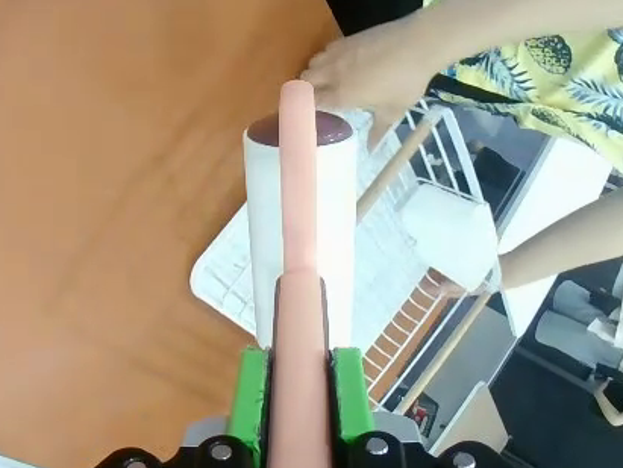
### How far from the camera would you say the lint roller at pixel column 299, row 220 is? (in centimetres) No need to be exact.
17 cm

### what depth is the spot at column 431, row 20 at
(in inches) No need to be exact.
18 in

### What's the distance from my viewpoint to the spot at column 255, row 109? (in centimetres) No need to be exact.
56 cm

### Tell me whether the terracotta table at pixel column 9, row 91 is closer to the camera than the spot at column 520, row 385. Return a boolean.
true

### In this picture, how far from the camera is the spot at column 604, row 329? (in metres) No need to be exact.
1.98 m

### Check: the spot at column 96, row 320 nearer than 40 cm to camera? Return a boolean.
false

